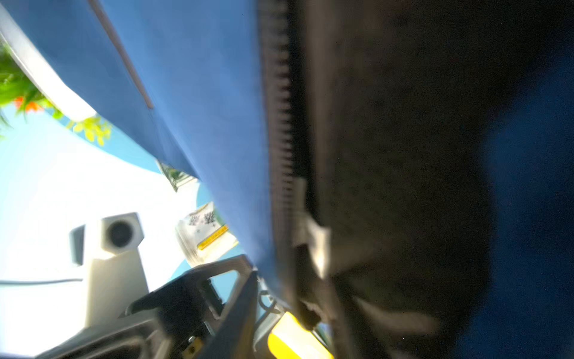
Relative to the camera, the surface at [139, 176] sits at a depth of 45.8 centimetres.
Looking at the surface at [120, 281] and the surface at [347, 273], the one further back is the surface at [120, 281].
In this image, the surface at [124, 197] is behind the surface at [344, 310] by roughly 37.8 centimetres.
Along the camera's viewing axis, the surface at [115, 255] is 16.2 centimetres out.
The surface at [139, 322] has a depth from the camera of 12.1 centimetres.
